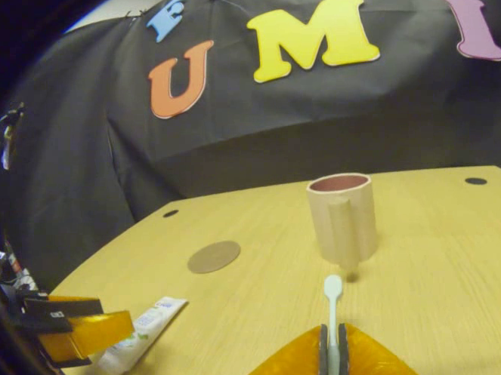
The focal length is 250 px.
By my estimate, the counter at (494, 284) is 12.7 centimeters from the camera.
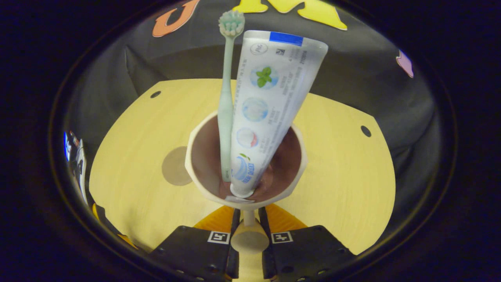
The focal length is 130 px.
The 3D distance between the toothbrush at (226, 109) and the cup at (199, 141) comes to 3.1 centimeters.
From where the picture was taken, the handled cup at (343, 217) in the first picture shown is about 22.1 centimeters away.
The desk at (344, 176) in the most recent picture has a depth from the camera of 20.1 centimeters.
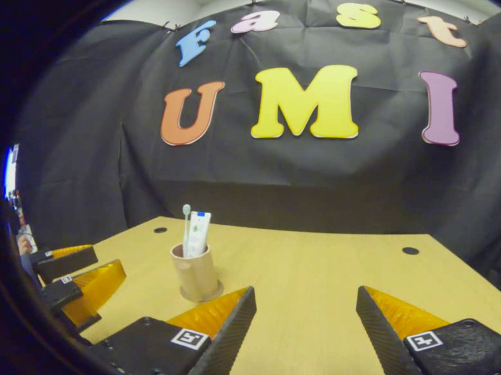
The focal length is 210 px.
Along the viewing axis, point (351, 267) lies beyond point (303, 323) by 14.9 centimeters.
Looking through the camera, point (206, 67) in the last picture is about 74.8 centimeters away.
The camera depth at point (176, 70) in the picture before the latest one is 38.1 centimeters.
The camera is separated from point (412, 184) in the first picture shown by 44.8 centimeters.
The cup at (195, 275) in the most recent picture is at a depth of 34.7 centimeters.
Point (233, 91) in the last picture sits 70.9 centimeters from the camera.
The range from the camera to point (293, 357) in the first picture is 8.9 centimeters.
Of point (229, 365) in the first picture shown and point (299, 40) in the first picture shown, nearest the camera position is point (229, 365) in the first picture shown.
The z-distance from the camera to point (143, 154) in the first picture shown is 90.0 centimeters.
